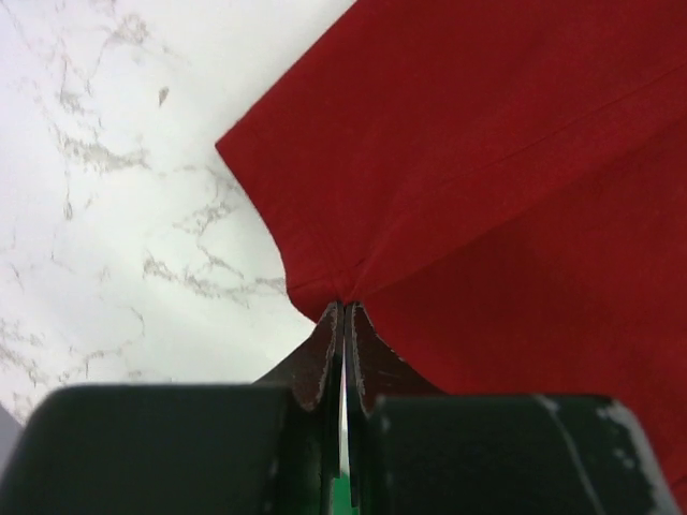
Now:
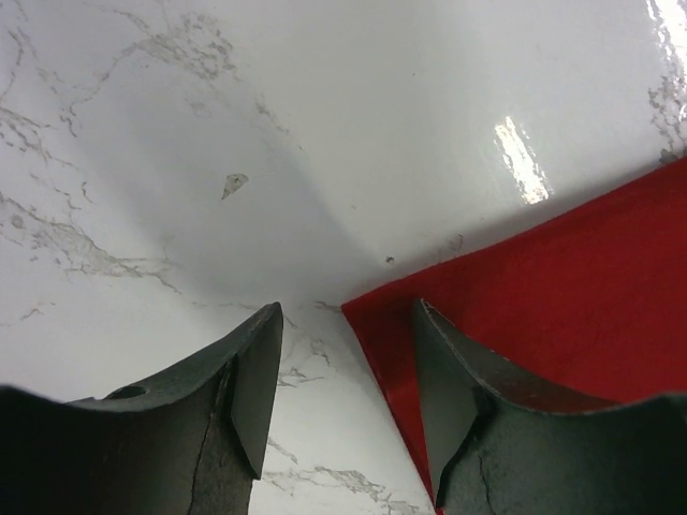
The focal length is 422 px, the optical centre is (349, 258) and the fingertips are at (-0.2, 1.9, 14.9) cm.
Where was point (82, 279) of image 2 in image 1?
[107, 176]
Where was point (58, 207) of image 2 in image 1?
[91, 137]
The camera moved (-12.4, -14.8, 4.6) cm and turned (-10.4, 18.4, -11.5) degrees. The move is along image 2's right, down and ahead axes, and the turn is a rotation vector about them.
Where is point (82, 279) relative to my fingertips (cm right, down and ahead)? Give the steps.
In image 1: (107, 176)
Lens distortion: small
With the camera's turn undone = (107, 176) rotated by (10.4, -18.4, 11.5) degrees = (-113, -31)
Disparity in y = -31 - 279 = -310 px
Pixels from centre = -31 - 258 = -289 px
Depth = (focal length * move down - pixels from centre * move ahead) / disparity = (422 * (-14.8) - (-289) * 4.6) / (-310) = (-6245.6 - (-1329.4)) / (-310) = -4916.2 / (-310) = 15.9 cm
Right of the camera = (x - centre x) * depth / focal length = (82 - 349) * 15.9 / 422 = -10.1 cm
Down from the camera = (y - centre y) * depth / focal length = (279 - 258) * 15.9 / 422 = 0.8 cm
From the fingertips = (right, down, depth) - fingertips = (-10.1, 0.8, 15.9) - (-0.2, 1.9, 14.9) = (-9.9, -1.1, 1.0) cm
Between the fingers? no
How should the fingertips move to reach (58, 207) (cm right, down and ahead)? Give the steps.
In image 1: (91, 137)
Lens distortion: small
With the camera's turn undone = (91, 137) rotated by (10.4, -18.4, 11.5) degrees = (-139, -100)
Disparity in y = -100 - 207 = -307 px
Pixels from centre = -100 - 258 = -358 px
Depth = (focal length * move down - pixels from centre * move ahead) / disparity = (422 * (-14.8) - (-358) * 4.6) / (-307) = (-6245.6 - (-1646.8)) / (-307) = -4598.8 / (-307) = 15.0 cm
Right of the camera: about -10.5 cm
Down from the camera: about -1.8 cm
From the fingertips = (right, down, depth) - fingertips = (-10.5, -1.8, 15.0) - (-0.2, 1.9, 14.9) = (-10.3, -3.7, 0.1) cm
Between the fingers? no
